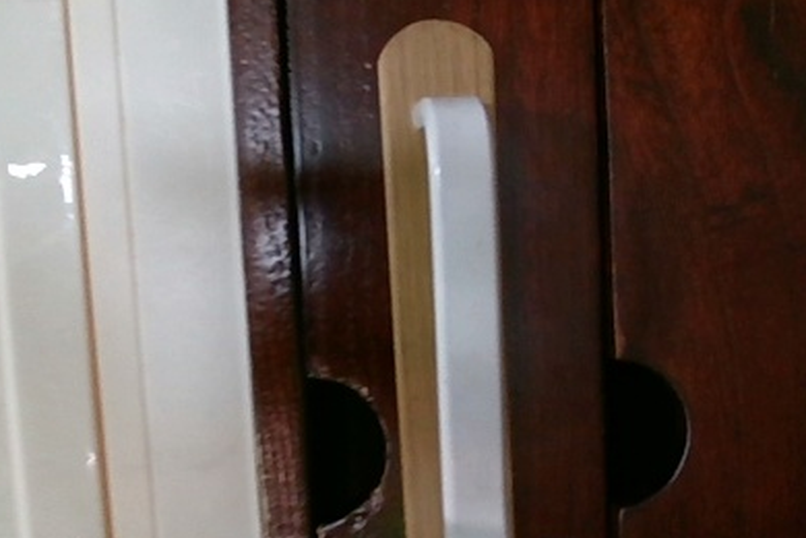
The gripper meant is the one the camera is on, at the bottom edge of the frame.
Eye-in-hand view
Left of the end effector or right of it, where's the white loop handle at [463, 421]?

right

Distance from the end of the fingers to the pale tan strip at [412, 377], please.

5.5 cm

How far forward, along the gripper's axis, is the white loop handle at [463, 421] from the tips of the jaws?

2.1 cm

